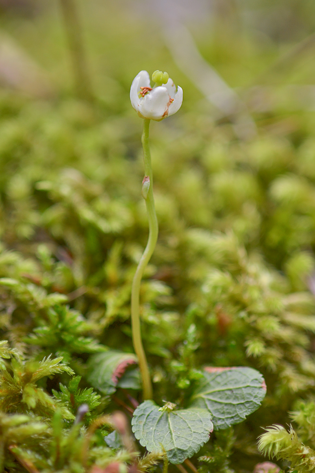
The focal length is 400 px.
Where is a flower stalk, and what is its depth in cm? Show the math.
Location: (144, 264)
Endpoints: (144, 399), (148, 120)
Span in the image = sqrt((148 - 144)^2 + (399 - 120)^2) = 279 px
Real span ≈ 6.7 cm
Distance = focal length * real span / span in the image = 400 * 6.7 / 279 = 9.6 cm
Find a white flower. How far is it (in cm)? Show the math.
Location: (155, 97)
Endpoints: (130, 88), (180, 105)
Span in the image = sqrt((180 - 130)^2 + (105 - 88)^2) = 53 px
Real span ≈ 1.2 cm
Distance = focal length * real span / span in the image = 400 * 1.2 / 53 = 9.1 cm
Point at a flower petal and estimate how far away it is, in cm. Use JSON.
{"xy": [136, 86], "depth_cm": 9.2}
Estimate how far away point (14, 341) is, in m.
0.107
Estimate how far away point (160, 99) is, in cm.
8.7
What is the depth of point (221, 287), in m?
0.126
